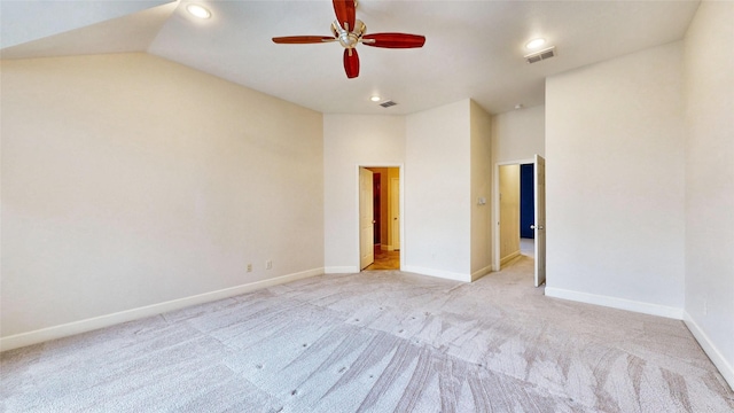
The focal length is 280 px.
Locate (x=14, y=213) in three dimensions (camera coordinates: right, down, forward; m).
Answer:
(-3.09, 0.07, 2.41)

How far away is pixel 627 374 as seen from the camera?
2.01m

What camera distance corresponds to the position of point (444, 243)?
4781mm

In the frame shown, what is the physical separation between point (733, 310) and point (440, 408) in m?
2.08

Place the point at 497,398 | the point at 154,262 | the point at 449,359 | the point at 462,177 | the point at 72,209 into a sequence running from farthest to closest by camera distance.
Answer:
the point at 462,177 → the point at 154,262 → the point at 72,209 → the point at 449,359 → the point at 497,398

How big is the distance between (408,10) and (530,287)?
4.03 meters

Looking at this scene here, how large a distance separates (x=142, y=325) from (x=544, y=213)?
546 cm

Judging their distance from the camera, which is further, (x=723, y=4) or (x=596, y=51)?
(x=596, y=51)

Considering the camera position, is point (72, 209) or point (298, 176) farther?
point (298, 176)

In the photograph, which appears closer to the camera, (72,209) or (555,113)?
(72,209)

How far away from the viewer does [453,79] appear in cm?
376

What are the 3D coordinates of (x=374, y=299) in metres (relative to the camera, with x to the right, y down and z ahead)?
(0.10, 1.23, 3.63)

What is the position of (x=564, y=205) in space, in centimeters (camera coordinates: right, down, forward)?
(259, -1, 360)

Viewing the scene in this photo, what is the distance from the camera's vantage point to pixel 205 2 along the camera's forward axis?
7.56 feet

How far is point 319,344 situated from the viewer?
8.07 feet

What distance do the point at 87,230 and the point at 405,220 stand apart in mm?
4298

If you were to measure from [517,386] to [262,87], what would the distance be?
4.45m

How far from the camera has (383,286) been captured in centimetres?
424

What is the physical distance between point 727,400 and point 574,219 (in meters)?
2.11

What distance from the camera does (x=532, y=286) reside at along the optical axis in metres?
4.22

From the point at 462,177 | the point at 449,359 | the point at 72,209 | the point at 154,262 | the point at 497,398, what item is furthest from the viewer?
the point at 462,177

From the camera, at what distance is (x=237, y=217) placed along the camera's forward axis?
3902 mm

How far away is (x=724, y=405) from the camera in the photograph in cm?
170
